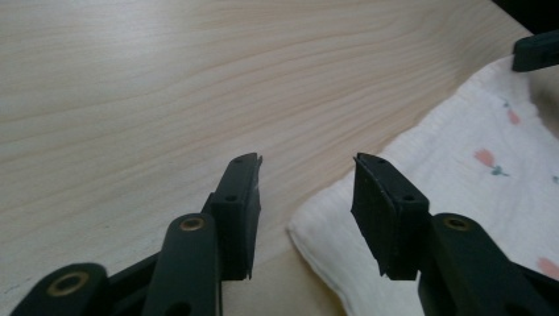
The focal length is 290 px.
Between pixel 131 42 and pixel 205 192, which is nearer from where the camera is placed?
pixel 205 192

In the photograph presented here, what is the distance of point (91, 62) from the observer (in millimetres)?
141

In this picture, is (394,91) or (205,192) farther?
(394,91)

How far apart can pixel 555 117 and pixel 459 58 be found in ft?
0.382

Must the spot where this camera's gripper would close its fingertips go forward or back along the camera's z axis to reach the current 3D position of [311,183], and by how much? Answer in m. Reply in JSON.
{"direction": "forward", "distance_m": 0.035}

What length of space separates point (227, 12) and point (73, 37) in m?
0.097

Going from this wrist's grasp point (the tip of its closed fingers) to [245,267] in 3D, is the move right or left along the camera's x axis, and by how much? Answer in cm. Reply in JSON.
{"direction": "left", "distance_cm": 1.9}

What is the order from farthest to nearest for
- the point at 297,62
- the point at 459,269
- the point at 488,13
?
1. the point at 488,13
2. the point at 297,62
3. the point at 459,269

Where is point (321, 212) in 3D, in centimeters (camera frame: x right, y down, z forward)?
(1.9, 2.5, 12.7)

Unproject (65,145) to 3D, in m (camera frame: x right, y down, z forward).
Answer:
(-0.088, -0.005, 0.117)

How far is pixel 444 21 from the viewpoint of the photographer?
329 millimetres

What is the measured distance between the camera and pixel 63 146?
0.381 feet

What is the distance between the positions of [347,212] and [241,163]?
61 mm

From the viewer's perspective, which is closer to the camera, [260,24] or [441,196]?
[441,196]

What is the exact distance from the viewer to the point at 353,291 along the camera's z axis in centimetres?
11.2

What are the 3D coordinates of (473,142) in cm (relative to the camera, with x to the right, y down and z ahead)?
(14.6, -1.1, 21.2)

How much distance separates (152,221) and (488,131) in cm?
25.1

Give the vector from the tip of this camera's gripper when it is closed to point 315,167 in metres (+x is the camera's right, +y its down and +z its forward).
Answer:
(0.009, -0.001, 0.041)

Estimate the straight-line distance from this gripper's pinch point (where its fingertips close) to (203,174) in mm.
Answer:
48

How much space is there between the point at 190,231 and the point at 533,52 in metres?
0.303

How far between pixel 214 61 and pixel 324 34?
0.102 meters

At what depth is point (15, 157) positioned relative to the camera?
0.355ft

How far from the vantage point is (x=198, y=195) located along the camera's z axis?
124 millimetres

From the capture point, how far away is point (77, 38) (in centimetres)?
14.6

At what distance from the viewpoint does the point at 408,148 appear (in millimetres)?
185

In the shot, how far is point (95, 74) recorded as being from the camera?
0.139 metres

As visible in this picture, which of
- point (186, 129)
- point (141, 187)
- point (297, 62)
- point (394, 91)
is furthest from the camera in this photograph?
point (394, 91)
